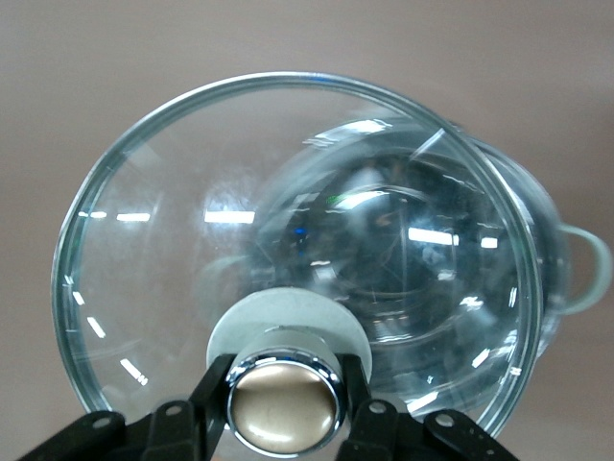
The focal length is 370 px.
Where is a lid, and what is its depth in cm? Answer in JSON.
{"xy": [318, 182], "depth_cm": 18.0}
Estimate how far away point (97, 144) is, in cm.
39.1
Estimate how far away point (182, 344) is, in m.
0.204
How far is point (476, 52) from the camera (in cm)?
34.2
